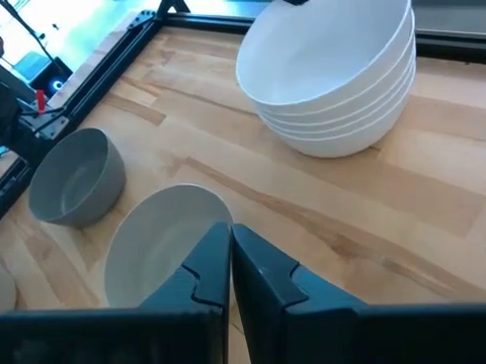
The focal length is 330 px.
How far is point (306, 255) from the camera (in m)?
0.325
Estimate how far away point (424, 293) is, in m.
0.265
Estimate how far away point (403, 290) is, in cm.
27.3
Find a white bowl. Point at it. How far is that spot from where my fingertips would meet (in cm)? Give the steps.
Where the fingertips would meet: at (237, 237), depth ≈ 10.9 cm
White bowl: at (322, 46), depth ≈ 37.6 cm
Ahead = object depth - fingertip depth = 37.6 - 10.9 = 26.7 cm
Right of the fingertips ≈ 12.3 cm
Down from the fingertips ≈ -17.2 cm
Distance = √(ahead² + right² + down²) = √(26.7² + 12.3² + (-17.2)²) = 34.1 cm
